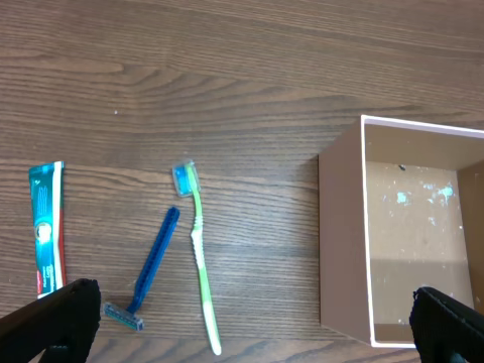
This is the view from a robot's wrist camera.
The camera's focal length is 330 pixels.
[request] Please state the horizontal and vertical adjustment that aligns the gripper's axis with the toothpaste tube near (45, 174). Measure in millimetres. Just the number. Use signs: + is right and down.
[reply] [-199, 58]
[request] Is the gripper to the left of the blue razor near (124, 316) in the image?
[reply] No
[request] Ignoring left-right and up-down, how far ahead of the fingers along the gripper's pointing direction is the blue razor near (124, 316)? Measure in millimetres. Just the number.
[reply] 139
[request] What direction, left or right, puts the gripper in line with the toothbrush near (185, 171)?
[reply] left
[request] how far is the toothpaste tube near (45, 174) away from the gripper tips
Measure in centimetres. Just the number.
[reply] 29.6
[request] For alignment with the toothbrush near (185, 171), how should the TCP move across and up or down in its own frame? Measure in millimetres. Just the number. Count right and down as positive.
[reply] [-70, 64]
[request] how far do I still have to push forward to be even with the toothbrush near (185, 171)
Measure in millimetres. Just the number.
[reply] 232
